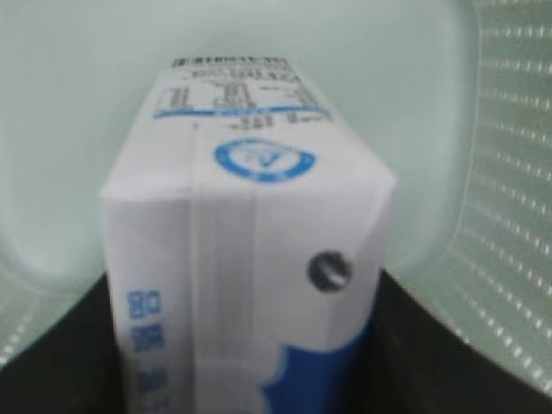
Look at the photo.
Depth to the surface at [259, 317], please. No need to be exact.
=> It's 8 centimeters away.
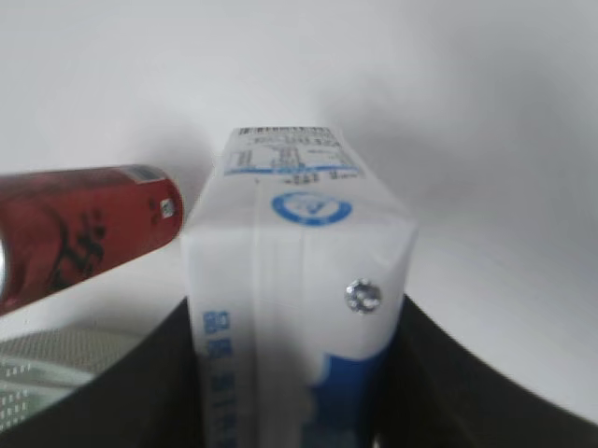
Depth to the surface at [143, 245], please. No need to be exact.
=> It's 25 centimeters away.
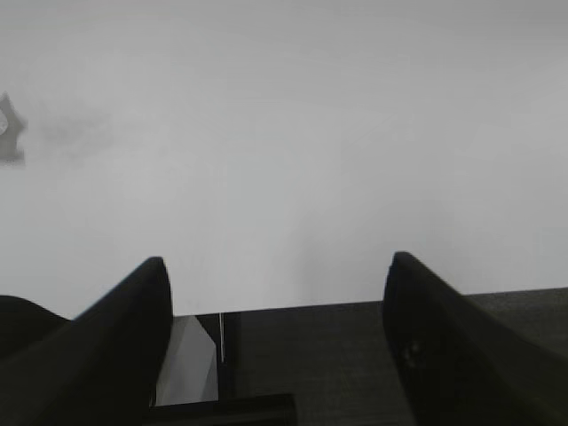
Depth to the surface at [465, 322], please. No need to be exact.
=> It's 8 centimeters away.
